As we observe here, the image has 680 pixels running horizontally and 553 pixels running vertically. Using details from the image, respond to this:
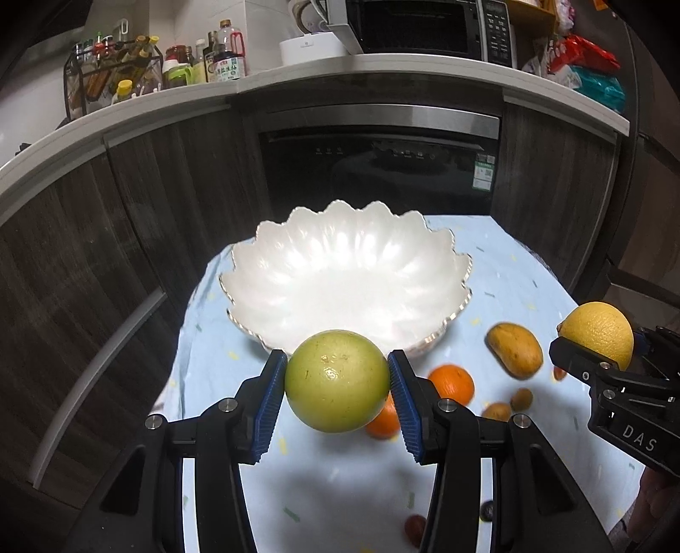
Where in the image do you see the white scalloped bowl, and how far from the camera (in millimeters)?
[340, 272], 363 millimeters

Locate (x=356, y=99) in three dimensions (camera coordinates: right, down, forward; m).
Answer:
(0.043, -0.409, 0.456)

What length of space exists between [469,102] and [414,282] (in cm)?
40.4

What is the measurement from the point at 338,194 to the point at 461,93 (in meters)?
0.39

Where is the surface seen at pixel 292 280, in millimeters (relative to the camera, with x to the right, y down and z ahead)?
(-59, -11, 347)

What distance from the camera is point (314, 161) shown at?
59.2 centimetres

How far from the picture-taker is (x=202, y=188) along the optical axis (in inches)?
20.39

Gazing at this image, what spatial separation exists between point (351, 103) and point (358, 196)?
23.4 cm

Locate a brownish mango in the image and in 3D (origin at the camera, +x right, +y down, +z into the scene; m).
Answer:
[514, 349], at (0.179, 0.060, 0.213)

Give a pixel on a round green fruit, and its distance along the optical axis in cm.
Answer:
(337, 380), 9.2 cm

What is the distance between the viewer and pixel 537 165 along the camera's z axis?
39.1cm

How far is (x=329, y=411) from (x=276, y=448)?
146 mm

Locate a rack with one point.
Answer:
(114, 81)

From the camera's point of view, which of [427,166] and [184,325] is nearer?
[184,325]

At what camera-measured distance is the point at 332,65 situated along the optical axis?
1.288 ft

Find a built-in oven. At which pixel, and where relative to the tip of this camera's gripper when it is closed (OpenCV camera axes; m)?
(378,166), offset (0.096, -0.317, 0.419)

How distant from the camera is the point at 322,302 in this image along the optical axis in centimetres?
32.0

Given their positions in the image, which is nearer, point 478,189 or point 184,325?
point 184,325

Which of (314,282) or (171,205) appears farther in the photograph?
(171,205)

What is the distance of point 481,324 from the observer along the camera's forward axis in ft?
0.91

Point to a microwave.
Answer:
(425, 25)

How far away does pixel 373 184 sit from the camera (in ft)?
1.92

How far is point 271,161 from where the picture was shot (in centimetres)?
62.7
